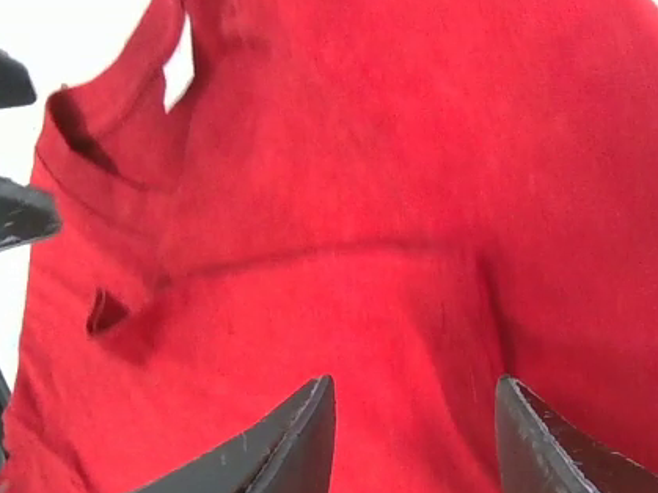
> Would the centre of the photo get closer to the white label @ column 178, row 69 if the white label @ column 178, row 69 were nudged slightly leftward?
no
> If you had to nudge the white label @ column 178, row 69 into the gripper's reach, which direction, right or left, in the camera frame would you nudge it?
right
